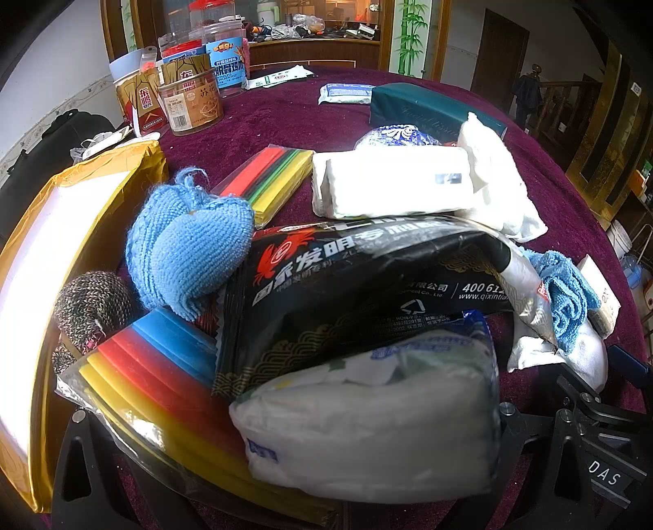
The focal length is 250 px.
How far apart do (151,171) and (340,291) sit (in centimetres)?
21.1

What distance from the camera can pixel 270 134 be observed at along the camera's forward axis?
0.777 feet

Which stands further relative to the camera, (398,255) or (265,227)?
(265,227)

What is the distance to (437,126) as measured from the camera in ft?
0.633

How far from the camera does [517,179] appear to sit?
0.080 metres

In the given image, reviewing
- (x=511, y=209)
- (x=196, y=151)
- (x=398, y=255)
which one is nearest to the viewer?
(x=398, y=255)

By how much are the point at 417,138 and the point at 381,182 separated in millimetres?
160

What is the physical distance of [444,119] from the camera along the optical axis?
183mm

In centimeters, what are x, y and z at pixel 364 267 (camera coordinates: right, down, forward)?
(1.0, -0.3, 6.0)

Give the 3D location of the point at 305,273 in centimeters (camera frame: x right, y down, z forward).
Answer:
(-0.4, -0.2, 6.6)

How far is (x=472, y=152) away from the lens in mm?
81

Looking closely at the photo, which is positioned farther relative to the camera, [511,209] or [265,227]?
[265,227]

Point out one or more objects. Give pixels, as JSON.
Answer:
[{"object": "soft white tissue pack", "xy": [367, 412]}]

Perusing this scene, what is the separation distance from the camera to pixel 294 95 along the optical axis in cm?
32.4

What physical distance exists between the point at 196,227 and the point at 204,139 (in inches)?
10.26

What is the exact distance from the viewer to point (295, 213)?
165mm

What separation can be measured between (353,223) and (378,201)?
0.011 m

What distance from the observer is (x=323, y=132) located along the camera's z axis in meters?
0.239
